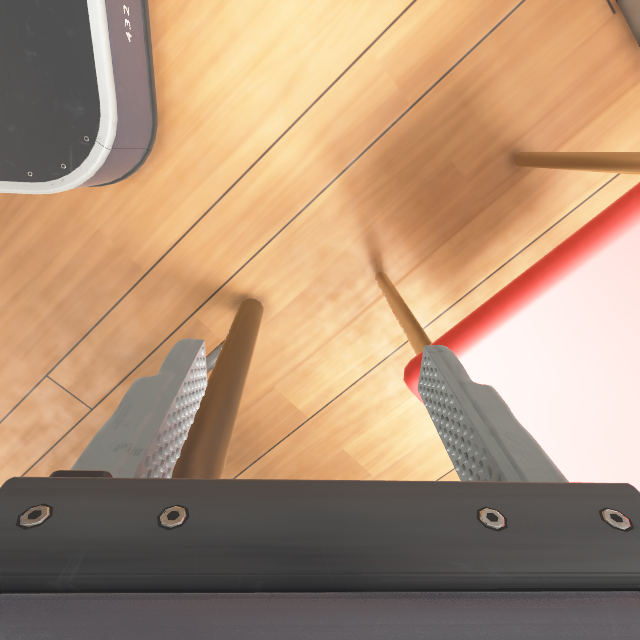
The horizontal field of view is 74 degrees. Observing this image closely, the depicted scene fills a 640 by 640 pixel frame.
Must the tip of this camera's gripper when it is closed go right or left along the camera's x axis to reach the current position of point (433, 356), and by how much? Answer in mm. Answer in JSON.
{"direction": "right", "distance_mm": 43}

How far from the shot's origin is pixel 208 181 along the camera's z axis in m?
0.86

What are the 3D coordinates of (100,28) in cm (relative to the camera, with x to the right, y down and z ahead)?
(-28.4, -37.7, 54.7)

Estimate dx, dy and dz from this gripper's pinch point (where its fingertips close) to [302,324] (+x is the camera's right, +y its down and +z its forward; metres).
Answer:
(-0.038, -0.007, 0.816)

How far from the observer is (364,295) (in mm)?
958

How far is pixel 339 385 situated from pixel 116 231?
0.61 metres

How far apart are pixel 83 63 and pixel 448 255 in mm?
728

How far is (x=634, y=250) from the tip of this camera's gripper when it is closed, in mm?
442

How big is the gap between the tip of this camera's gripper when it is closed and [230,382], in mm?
460

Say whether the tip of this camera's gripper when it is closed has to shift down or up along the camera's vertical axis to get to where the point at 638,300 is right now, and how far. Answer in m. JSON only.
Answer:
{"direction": "up", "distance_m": 0.039}

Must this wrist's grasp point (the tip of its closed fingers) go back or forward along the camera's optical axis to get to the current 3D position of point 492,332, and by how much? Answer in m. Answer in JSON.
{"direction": "forward", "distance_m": 0.310}

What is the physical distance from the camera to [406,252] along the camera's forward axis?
0.92 m

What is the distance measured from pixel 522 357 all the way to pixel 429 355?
38.4 centimetres

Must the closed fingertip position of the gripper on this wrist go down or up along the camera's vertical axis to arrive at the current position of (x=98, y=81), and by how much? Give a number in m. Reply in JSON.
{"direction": "up", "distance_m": 0.338}

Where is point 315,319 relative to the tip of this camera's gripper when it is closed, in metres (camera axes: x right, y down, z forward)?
(-0.008, -0.018, 0.812)

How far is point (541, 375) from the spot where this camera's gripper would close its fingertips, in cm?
42.4

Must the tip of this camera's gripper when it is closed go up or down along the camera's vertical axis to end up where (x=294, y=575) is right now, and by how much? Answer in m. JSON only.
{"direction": "down", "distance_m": 0.017}

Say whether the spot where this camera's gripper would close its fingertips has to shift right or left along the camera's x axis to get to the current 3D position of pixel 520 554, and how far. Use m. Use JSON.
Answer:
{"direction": "right", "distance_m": 0.031}

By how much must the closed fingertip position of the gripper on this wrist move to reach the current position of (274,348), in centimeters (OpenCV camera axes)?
(-10.5, 5.0, 83.6)

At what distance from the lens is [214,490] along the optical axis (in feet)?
0.23
